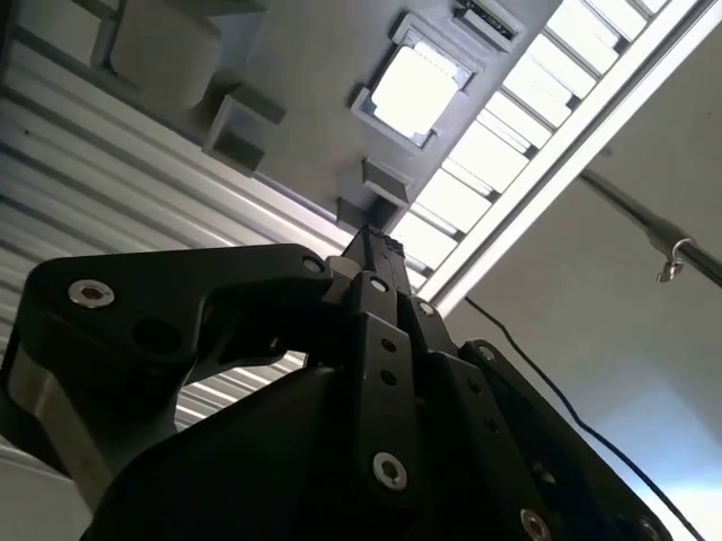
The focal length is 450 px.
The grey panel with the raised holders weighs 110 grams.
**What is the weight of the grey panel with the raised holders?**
The grey panel weighs 110 grams.

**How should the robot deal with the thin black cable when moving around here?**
Keep the gripper clear of the cable so it doesn't get snagged or pulled.

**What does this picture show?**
A black robot gripper points towards a grey panel with raised holders, next to a ridged pale surface and a row of brightly lit slots, with a cable and a dark rod off to the right.

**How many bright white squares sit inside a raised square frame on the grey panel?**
There is one bright white square in a raised frame.

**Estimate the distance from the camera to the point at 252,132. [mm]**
296 mm, roughly.

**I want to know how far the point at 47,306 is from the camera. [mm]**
Estimated at 64 mm.

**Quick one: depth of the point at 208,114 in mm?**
The point at 208,114 sits about 291 mm away.

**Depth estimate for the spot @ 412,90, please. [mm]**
269 mm.

